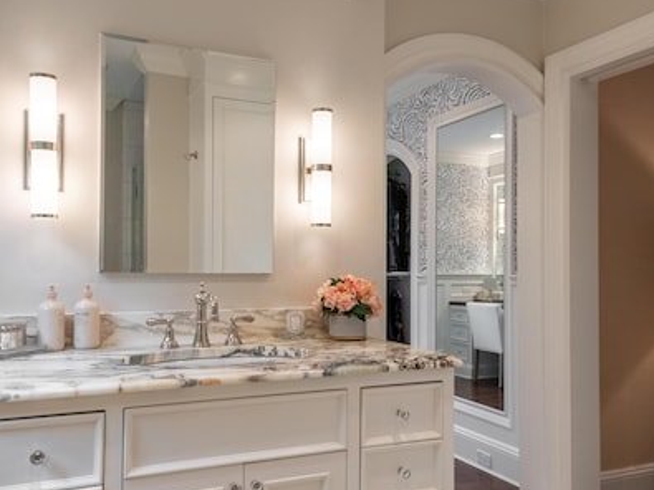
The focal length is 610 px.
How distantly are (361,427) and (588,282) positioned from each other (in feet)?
5.47

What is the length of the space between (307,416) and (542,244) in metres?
1.78

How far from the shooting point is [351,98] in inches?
96.4

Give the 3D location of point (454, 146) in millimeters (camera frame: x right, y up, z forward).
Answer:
(884, 682, 4293)

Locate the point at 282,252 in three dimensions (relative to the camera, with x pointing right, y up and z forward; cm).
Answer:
(-17, -3, 231)

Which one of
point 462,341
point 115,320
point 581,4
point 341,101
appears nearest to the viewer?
point 115,320

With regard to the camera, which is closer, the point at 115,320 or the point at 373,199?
the point at 115,320

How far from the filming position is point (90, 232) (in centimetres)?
201

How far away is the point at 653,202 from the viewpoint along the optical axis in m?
3.34

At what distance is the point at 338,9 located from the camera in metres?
2.42

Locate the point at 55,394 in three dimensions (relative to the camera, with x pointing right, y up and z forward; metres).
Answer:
(-0.62, -0.34, 1.35)

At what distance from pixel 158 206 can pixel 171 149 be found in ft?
0.68

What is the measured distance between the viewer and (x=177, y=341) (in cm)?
207

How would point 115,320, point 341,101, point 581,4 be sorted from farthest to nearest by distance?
point 581,4 > point 341,101 > point 115,320

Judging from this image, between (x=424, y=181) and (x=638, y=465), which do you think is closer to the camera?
(x=638, y=465)

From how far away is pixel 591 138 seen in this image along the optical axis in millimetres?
2949

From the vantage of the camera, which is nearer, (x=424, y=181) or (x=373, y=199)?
(x=373, y=199)

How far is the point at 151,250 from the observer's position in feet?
6.83

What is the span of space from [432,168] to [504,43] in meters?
1.56

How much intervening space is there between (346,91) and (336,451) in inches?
55.3

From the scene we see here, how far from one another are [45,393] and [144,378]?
229 mm

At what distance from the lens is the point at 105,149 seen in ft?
6.66

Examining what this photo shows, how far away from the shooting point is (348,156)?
95.6 inches
